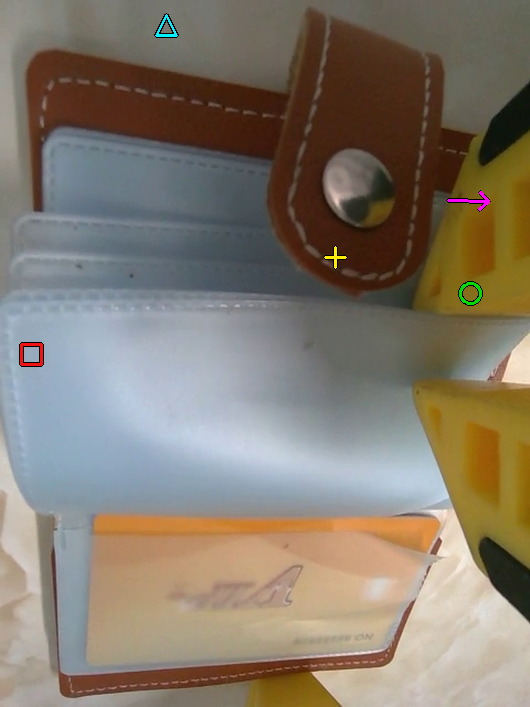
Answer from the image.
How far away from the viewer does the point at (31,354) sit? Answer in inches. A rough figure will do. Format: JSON {"estimate_in": 3}
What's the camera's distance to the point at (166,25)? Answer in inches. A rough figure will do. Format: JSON {"estimate_in": 3}
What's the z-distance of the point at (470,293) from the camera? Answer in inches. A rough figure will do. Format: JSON {"estimate_in": 3}
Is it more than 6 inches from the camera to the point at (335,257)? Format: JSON {"estimate": false}
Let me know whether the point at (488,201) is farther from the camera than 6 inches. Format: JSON {"estimate": false}
